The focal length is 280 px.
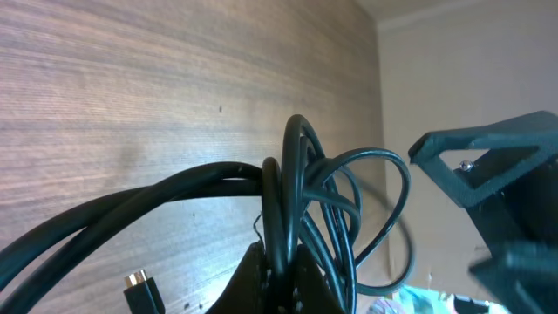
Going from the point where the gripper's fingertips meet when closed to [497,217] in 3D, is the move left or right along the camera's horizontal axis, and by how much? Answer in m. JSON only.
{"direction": "right", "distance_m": 0.127}

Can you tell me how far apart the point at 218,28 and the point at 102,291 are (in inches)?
12.28

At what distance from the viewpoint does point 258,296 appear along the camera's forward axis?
6.8 centimetres

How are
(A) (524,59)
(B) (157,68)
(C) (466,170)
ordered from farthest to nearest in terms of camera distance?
(A) (524,59), (B) (157,68), (C) (466,170)

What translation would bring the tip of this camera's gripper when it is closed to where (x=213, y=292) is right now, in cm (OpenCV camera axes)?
(-7.8, 12.7, 24.0)

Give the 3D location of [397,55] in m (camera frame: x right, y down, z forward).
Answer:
(0.337, -0.294, 0.806)

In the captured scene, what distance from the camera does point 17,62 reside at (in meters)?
0.205

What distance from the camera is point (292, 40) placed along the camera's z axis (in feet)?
1.586

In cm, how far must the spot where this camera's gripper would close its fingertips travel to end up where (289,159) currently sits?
3.4

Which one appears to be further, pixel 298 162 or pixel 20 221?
pixel 20 221

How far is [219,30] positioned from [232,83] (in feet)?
0.217

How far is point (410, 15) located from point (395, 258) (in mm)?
703

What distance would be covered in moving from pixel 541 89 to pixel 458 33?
0.751 ft

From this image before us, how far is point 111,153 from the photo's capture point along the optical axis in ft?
0.829

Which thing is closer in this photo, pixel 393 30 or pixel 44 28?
pixel 44 28

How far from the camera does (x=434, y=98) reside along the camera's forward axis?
29.83 inches

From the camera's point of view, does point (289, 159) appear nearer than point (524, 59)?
Yes

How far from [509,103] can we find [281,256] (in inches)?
32.30

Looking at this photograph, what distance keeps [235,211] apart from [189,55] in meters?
0.198

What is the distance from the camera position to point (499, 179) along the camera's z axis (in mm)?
156

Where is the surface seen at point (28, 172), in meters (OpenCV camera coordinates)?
(-0.186, 0.011, 0.207)

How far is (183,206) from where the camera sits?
1.011 ft

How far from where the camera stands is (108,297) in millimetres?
246

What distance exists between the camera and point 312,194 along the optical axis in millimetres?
111

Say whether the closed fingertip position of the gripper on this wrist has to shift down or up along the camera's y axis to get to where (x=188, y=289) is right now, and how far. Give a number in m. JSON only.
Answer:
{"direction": "down", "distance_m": 0.111}

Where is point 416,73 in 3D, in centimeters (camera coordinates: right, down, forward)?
(38.0, -23.4, 78.0)

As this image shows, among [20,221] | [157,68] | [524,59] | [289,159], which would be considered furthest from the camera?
[524,59]
